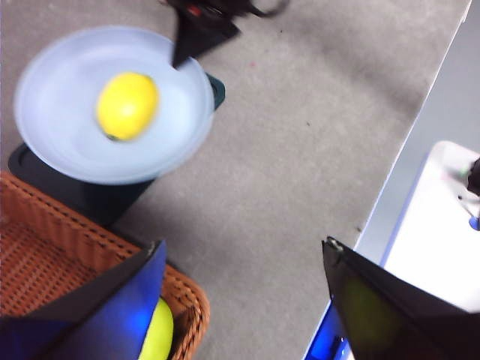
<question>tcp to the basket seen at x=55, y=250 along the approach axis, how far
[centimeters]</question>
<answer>Around 21.5 cm forward.</answer>
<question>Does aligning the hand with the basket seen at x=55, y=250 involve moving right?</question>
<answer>no</answer>
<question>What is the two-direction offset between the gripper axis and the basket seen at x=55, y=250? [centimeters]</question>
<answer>Shift 21.2 cm left and 13.6 cm down.</answer>
